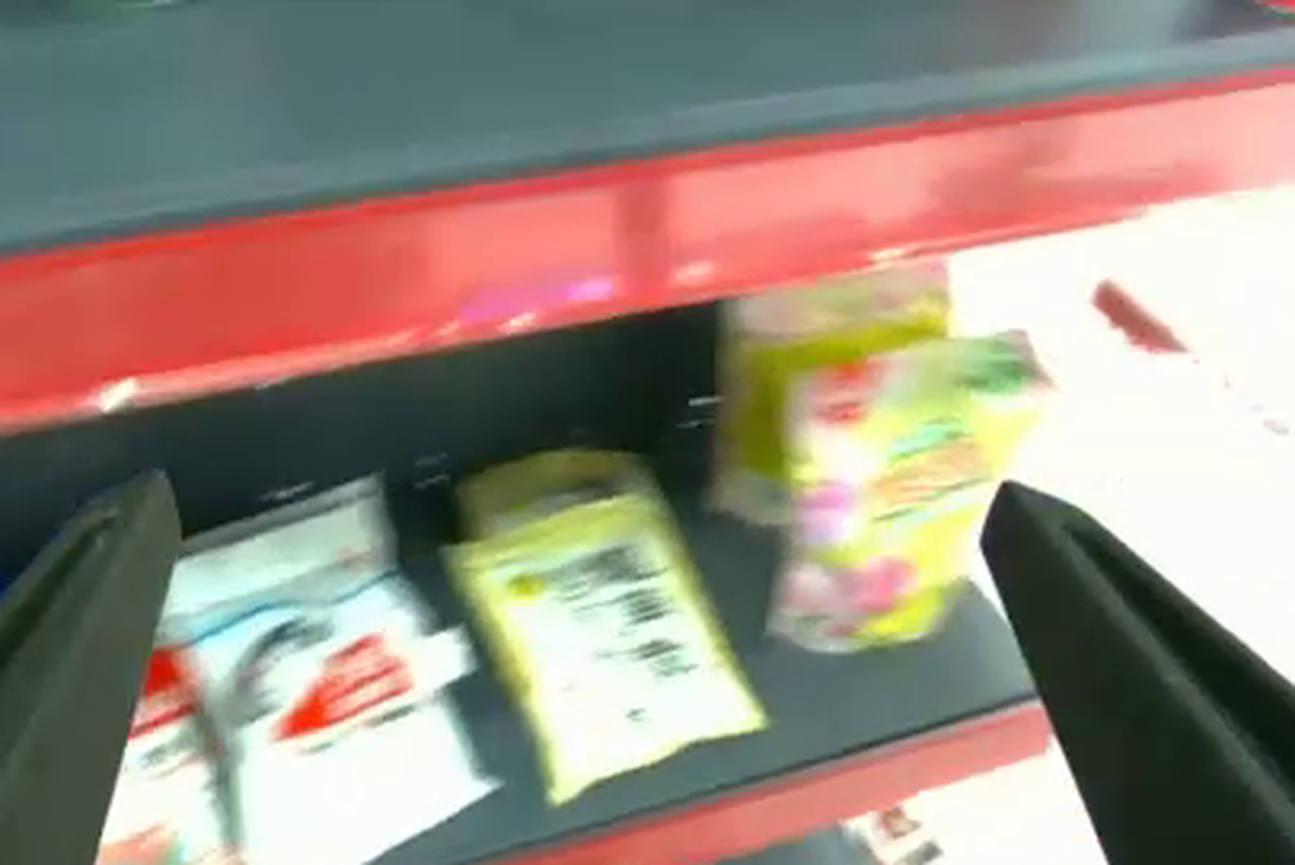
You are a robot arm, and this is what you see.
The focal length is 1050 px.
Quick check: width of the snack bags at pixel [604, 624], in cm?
approximately 14.5 cm

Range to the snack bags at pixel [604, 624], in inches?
approximately 25.4 in

